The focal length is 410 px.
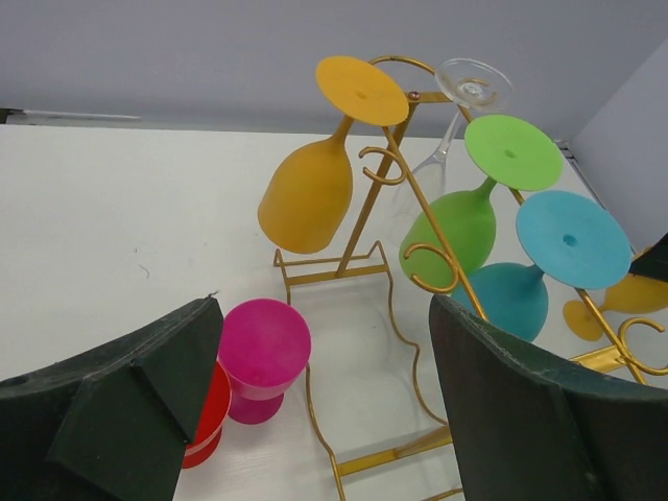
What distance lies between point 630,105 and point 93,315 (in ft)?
3.564

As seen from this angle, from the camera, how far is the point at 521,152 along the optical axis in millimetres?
305

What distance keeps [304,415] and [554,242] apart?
0.355 metres

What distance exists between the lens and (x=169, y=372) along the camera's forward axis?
10.1 cm

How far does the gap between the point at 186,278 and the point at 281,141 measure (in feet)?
1.050

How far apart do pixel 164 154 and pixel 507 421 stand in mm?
685

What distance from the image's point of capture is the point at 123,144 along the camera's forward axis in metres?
0.648

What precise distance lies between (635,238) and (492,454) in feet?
3.270

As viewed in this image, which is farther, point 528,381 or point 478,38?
point 478,38

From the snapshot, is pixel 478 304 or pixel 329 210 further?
pixel 329 210

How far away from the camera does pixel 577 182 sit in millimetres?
905

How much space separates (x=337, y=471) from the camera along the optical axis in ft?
1.421

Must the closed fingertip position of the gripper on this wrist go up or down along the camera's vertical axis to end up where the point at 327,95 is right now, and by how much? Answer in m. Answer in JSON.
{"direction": "up", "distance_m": 0.127}

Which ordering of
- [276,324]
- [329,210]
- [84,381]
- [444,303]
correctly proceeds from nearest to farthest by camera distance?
1. [84,381]
2. [444,303]
3. [329,210]
4. [276,324]

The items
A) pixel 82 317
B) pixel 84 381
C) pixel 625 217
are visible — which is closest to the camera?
pixel 84 381

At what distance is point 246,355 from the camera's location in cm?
38.3

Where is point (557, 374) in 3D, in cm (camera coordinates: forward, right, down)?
(7.6, 4.1, 2.2)

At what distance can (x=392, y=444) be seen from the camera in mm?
499

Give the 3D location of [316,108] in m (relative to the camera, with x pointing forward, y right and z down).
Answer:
(0.766, -0.041, -0.275)

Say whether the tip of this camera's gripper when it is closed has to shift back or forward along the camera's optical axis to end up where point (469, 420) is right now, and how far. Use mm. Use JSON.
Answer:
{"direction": "back", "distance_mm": 48}

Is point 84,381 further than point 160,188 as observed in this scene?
No

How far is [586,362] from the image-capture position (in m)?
0.226

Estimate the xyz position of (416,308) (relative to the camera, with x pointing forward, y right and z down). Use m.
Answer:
(0.615, 0.118, 0.081)

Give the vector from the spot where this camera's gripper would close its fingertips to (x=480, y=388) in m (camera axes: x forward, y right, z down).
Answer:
(-0.056, 0.037, 0.015)

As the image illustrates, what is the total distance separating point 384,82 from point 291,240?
0.162 m

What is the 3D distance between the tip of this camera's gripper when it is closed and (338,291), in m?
0.451

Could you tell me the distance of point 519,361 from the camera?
0.273 ft
